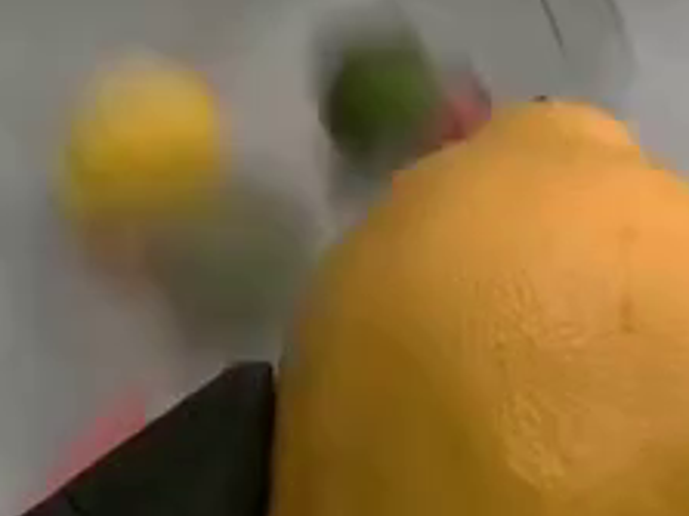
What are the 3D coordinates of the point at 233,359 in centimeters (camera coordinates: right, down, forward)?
(-3.7, 3.4, 34.4)

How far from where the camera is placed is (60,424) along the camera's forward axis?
0.33 meters

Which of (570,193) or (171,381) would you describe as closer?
(570,193)

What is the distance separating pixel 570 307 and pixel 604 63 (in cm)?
37.8

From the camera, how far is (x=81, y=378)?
0.34 m

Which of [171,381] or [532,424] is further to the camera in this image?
[171,381]

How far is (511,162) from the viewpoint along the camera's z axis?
0.10 m

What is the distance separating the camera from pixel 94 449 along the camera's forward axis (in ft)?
1.06

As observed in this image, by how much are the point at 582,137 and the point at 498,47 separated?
0.36 meters

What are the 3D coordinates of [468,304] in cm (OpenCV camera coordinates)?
(1.1, 0.4, 8.7)

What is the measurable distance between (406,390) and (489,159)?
0.084 ft

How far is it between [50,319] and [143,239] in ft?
0.15

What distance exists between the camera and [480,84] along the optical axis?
17.08 inches

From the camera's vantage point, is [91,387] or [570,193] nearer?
[570,193]

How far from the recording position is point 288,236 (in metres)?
0.38

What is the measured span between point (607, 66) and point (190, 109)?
0.19 meters

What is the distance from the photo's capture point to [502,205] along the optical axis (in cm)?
9.2

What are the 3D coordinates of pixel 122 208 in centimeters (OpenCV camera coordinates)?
(-8.1, -1.8, 37.1)

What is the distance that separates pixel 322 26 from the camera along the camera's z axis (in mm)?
465

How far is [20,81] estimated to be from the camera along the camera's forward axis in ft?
1.46
